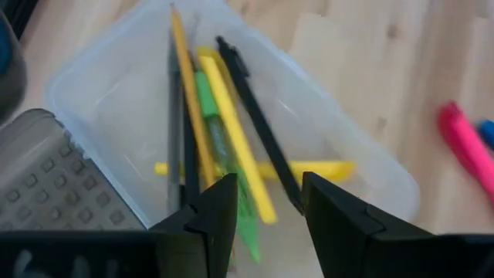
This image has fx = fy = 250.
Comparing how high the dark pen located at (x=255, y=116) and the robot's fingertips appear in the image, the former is higher.
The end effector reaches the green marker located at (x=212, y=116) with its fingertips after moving 35 millimeters left, 13 millimeters up and 70 millimeters forward.
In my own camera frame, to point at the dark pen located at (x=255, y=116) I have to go up.
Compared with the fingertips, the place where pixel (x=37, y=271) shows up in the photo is lower.
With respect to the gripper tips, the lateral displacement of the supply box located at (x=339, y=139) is 56 millimeters right.
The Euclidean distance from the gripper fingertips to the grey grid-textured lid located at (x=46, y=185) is 184 millimeters.
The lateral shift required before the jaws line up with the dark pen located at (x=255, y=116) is 6 millimeters left.
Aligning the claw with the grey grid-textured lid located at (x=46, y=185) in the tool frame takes 165 millimeters left and 41 millimeters down.
